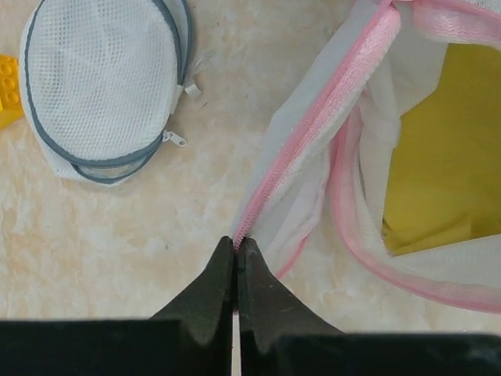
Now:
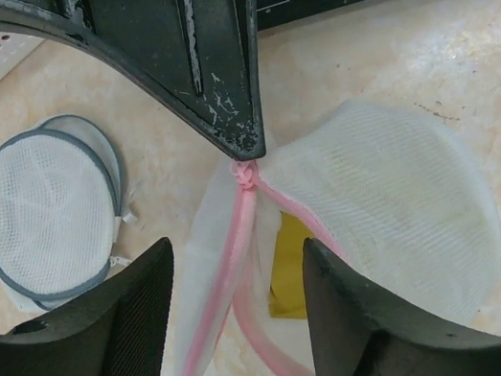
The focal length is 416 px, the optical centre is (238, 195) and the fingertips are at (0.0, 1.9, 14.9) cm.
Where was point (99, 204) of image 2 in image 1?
[161, 67]
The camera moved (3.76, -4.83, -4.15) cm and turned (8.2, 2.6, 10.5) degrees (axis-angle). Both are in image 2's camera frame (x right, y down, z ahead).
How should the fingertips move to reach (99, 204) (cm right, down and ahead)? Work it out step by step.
In image 1: (161, 67)
Lens distortion: small
Without the rotation = (161, 67) rotated by (-8.2, -2.6, -10.5) degrees = (128, 146)
Disparity in y = 146 − 204 = -58 px
Pixels from centre = 146 − 195 = -49 px
Depth = (focal length × move down − pixels from centre × move ahead) / disparity = (416 × (-4.83) − (-49) × (-4.15)) / (-58) = (-2009.28 − 203.35) / (-58) = -2212.63 / (-58) = 38.1 cm
Right of the camera = (x − centre x) × depth / focal length = (99 − 238) × 38.1 / 416 = -12.7 cm
Down from the camera = (y − centre y) × depth / focal length = (204 − 195) × 38.1 / 416 = 0.8 cm
From the fingertips = (right, down, depth) − fingertips = (-12.7, 0.8, 38.1) − (0.0, 1.9, 14.9) = (-12.7, -1.1, 23.2) cm
Between the fingers? no
